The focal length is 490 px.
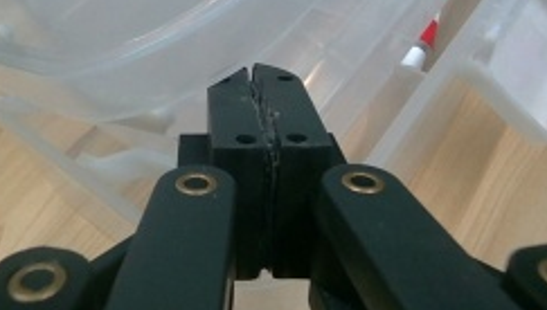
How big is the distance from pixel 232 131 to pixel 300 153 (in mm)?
14

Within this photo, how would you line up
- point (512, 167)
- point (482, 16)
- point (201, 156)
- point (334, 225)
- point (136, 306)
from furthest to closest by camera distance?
point (512, 167), point (482, 16), point (201, 156), point (334, 225), point (136, 306)

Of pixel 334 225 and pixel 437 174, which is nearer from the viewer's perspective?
pixel 334 225

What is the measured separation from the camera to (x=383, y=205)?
74 millimetres

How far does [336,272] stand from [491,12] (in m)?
0.152

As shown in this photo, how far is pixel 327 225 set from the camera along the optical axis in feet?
0.255

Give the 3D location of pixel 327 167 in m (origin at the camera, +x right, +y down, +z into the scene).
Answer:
(0.009, 0.002, 0.089)

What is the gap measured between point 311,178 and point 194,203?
0.081 feet

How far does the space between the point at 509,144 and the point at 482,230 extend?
0.055 meters

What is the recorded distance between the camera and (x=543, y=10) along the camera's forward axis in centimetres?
22.3

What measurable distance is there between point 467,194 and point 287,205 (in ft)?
0.633

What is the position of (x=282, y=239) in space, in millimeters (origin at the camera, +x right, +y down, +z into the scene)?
(1, 15, 93)

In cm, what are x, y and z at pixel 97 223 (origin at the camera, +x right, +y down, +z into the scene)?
(-9.5, 3.7, 25.8)

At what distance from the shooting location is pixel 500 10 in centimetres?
19.3

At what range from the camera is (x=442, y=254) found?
0.213 feet

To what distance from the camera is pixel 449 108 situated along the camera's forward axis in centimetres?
28.9

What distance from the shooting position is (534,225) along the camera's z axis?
0.247 m

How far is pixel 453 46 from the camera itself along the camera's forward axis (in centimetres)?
18.9

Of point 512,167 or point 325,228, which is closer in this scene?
point 325,228

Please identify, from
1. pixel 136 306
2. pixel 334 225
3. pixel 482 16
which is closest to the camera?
pixel 136 306

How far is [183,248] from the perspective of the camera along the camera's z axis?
0.064m

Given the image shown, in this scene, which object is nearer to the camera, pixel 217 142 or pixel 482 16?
pixel 217 142

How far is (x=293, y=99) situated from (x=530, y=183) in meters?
0.199
